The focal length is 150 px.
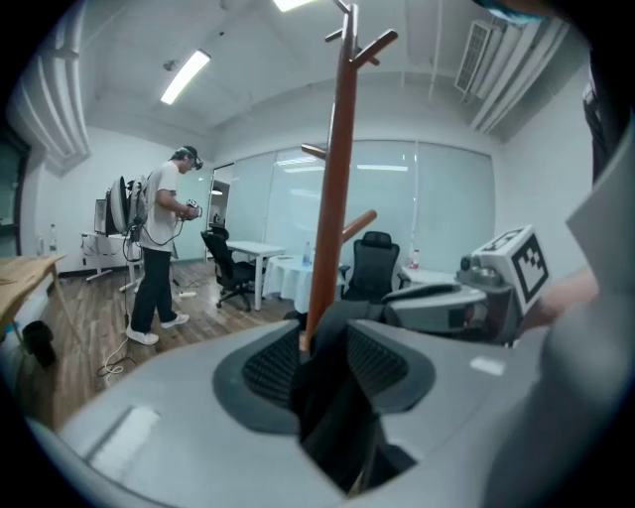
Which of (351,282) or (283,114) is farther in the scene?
(283,114)

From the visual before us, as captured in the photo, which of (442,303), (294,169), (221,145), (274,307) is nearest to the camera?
(442,303)

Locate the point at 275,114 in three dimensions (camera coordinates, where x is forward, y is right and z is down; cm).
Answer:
(226.3, -84.4, -262.0)

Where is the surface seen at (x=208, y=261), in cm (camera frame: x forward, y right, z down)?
(346.4, -293.2, 33.3)

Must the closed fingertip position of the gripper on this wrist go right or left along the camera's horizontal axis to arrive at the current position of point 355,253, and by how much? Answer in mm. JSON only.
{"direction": "right", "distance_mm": 428}

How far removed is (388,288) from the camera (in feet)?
5.254

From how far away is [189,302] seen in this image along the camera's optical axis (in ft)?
5.150

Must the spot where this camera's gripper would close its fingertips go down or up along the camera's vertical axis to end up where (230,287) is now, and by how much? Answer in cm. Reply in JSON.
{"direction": "down", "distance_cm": 41.2}

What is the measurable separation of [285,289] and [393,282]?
130.1cm

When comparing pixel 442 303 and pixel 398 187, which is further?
pixel 398 187

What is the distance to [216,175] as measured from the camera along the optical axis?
316.6 centimetres

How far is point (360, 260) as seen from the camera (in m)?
1.694

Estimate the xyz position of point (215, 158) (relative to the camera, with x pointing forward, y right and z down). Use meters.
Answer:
(2.968, -2.578, -2.279)

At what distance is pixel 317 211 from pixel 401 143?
4.986ft

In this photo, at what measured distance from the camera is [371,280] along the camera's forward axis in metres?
1.649

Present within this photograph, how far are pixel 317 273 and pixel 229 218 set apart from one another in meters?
3.278

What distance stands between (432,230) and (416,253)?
19.73 inches

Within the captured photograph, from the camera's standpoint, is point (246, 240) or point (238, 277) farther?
point (246, 240)

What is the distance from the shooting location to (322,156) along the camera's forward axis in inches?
7.79

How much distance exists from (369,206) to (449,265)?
1295 millimetres

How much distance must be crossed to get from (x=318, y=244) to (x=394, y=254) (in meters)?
1.670

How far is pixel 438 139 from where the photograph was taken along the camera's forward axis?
1.425 meters

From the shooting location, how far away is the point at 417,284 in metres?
1.119

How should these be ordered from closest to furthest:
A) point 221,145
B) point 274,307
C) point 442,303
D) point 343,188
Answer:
point 442,303 → point 343,188 → point 274,307 → point 221,145

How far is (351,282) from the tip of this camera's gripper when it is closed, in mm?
1681

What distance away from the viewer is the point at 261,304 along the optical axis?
75.91 inches

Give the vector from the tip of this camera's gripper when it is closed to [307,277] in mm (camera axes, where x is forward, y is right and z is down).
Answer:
(1125, -106, 184)
